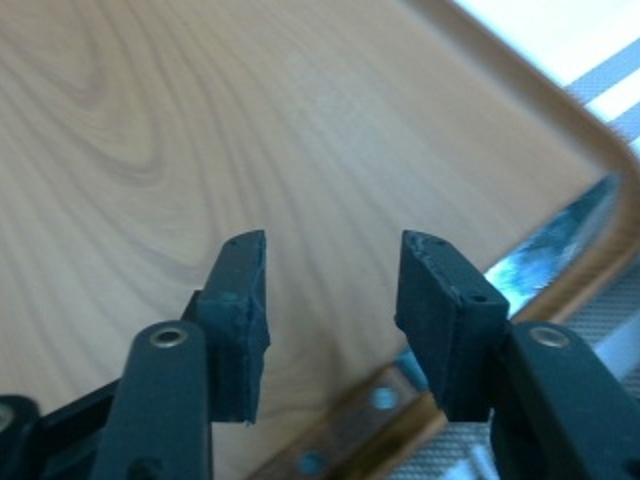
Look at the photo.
Which object, the point at x=47, y=403 or the point at x=175, y=167, has more distance to the camera? Tell me briefly.
The more distant is the point at x=175, y=167.
Find the distance between the point at x=155, y=143 and the camera. In cm, please. Tell me briefly.
The depth is 17 cm.
How far back from the lens is the point at x=215, y=87, in cm? Tell me briefly.
Close to 18 cm.
Tell me how far it is between the point at x=325, y=191 and the point at x=155, y=143. In cm, please. Tell me briefly.
About 7 cm apart.
what depth is the point at x=145, y=79 at
In cm, please. Tell me briefly.
I'd say 18 cm.
Can you tell how far the point at x=335, y=193 is from the camera, in cm? Tell me briefly.
Around 16 cm.
The point at x=325, y=191 is how far from the camera, in cm? Tell me briefly.
It's roughly 16 cm from the lens.
How much is the distance from the point at x=145, y=79 to the point at x=215, y=87, in cm? Tell me briefly.
~3 cm
